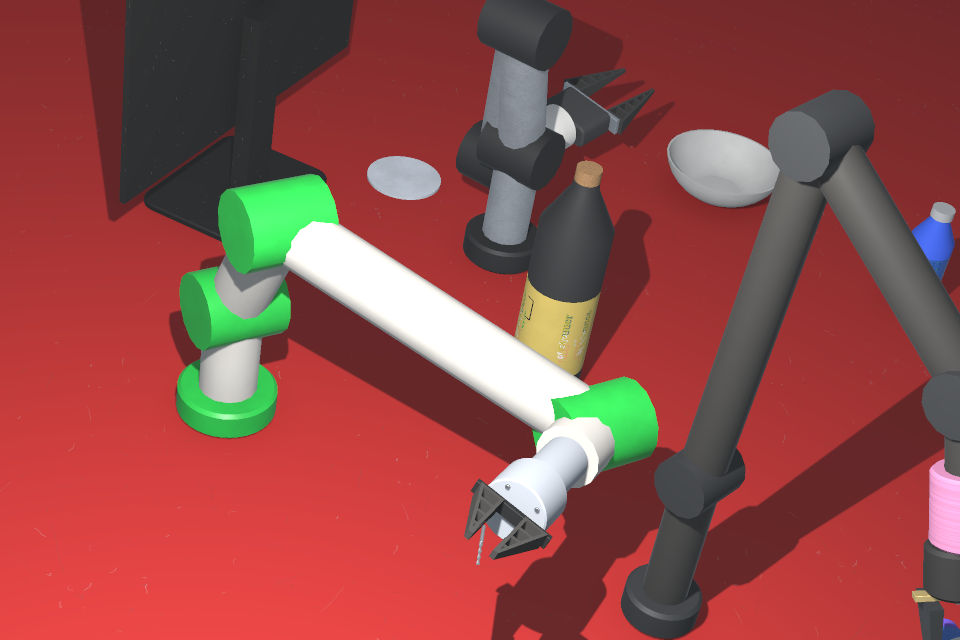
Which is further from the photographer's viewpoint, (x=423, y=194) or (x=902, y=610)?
(x=423, y=194)

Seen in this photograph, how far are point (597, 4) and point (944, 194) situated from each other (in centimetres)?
69.1

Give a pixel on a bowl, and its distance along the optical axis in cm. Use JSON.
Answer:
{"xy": [722, 167], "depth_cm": 259.3}

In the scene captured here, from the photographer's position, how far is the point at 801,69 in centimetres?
290.1

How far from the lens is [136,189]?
6.933ft

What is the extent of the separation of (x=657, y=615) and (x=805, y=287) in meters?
0.725

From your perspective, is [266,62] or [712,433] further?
[266,62]

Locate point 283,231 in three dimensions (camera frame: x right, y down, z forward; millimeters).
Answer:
(-195, -88, 1738)

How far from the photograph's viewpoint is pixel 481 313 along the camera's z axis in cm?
223.6

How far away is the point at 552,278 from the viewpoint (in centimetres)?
200.3

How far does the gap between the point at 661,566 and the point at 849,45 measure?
1.467m

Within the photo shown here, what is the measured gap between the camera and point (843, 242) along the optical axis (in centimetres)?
250.0

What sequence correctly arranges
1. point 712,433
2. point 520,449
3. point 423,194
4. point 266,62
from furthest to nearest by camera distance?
point 423,194 → point 266,62 → point 520,449 → point 712,433

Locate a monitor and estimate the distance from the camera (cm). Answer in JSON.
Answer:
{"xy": [213, 91], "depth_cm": 218.8}

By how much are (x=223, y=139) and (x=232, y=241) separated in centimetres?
70.5

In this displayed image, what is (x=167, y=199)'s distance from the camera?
2.312 m

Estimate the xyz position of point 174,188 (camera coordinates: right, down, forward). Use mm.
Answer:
(-406, -175, 2334)

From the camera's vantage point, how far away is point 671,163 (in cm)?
250.0

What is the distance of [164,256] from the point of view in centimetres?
222.9
